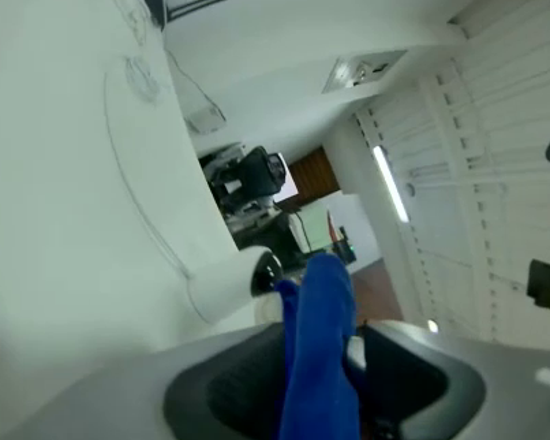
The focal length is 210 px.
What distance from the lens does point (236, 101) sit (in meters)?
1.215

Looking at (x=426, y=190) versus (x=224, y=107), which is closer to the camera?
(x=224, y=107)

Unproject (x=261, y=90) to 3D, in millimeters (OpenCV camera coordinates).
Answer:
(-109, -808, 1189)

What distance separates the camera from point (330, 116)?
277.8 centimetres

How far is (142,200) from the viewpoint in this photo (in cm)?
23.3

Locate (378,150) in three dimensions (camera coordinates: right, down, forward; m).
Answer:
(1.403, -0.975, 2.525)

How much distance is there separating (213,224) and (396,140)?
10.430ft

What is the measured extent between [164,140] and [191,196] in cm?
11.5

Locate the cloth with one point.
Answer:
(317, 353)

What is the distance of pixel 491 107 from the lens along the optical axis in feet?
3.424

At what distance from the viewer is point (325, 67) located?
43.62 inches

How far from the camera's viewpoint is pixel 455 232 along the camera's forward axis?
83.69 inches

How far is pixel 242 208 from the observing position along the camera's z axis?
2.232 m

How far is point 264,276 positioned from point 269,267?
0.014m

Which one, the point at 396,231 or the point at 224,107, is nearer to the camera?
the point at 224,107

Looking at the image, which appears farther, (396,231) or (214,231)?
(396,231)

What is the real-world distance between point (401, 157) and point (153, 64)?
3.268 metres

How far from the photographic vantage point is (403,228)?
10.787 feet
